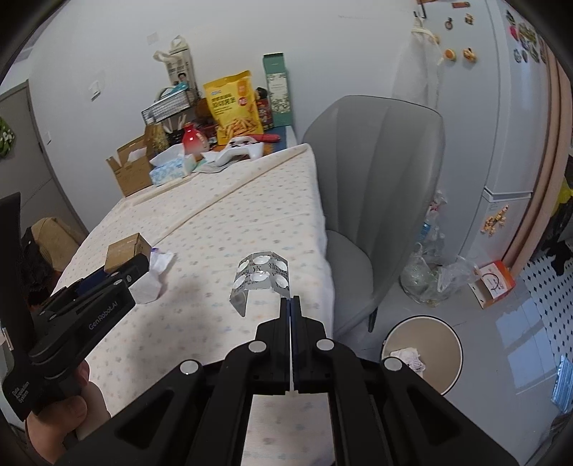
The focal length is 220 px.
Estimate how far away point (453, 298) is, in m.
0.895
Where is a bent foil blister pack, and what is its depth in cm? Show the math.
Position in the image: (261, 277)
Edges: (230, 292), (288, 268)
Apparent size = sqrt((288 - 230)^2 + (292 - 268)^2) = 63 px
Actual size: about 4.0 cm
Distance from the camera = focal length * actual size / apparent size = 220 * 4.0 / 63 = 14.0 cm
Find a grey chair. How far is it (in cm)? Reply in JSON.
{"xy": [380, 171], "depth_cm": 52.8}
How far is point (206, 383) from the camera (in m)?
0.064
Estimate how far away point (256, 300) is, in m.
0.260
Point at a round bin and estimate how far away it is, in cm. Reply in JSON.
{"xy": [423, 349], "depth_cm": 56.3}
